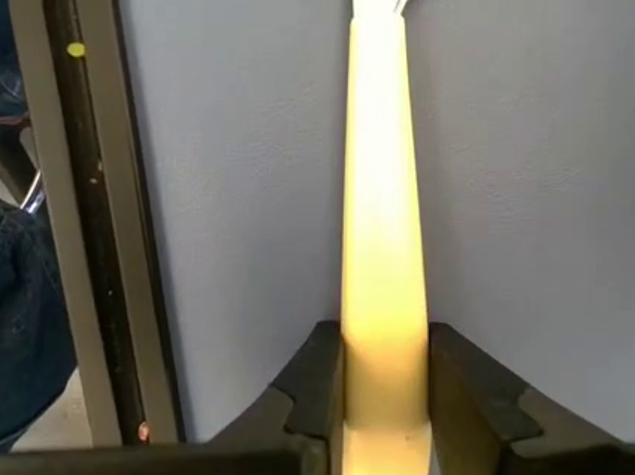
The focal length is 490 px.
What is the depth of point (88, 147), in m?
0.095
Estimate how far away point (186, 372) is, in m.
0.110
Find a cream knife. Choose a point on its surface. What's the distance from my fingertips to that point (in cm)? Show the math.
Where the fingertips would meet: pixel (390, 353), depth ≈ 10.9 cm
Cream knife: pixel (378, 269), depth ≈ 9.9 cm
Ahead = object depth - fingertip depth = 9.9 - 10.9 = -1.0 cm
Right of the fingertips ≈ -0.3 cm
Down from the fingertips ≈ -1.9 cm
Distance = √(ahead² + right² + down²) = √((-1.0)² + (-0.3)² + (-1.9)²) = 2.2 cm
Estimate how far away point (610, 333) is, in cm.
11.3
